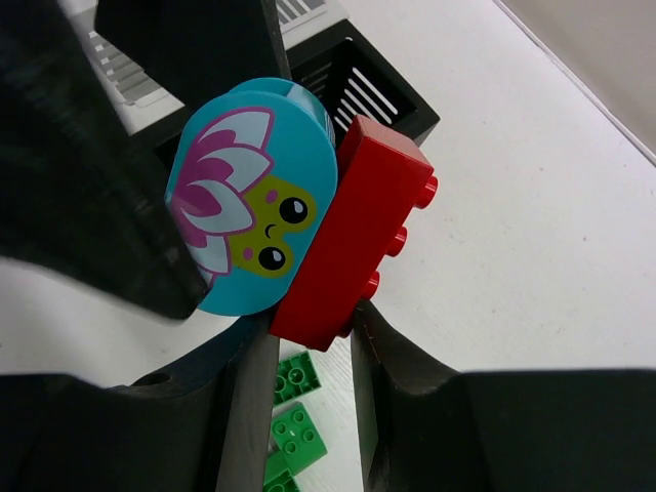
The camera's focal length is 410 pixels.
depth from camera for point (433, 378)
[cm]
Around 7.2 cm.
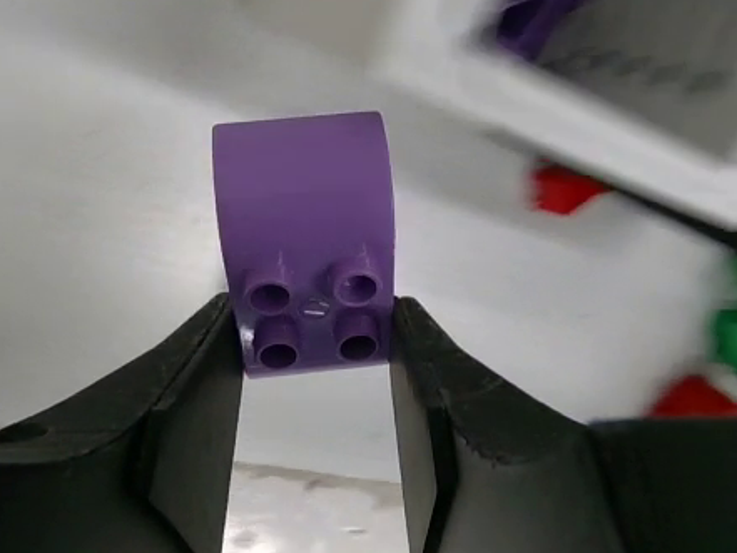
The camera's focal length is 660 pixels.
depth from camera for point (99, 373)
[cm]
Around 25.7 cm.
